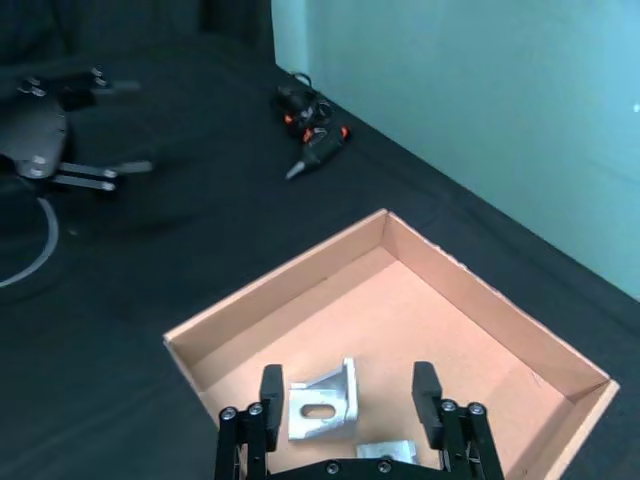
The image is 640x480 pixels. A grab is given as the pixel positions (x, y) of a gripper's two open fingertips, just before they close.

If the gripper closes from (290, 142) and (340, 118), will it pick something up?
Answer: Yes

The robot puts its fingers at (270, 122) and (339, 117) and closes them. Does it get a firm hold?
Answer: Yes

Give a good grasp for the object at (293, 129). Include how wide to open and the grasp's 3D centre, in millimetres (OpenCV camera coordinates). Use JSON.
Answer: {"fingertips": [[282, 139], [344, 120]], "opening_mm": 89, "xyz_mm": [-5, -134, 471]}

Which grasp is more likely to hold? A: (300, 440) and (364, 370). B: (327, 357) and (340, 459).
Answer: B

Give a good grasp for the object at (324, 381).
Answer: [[293, 379], [379, 428]]

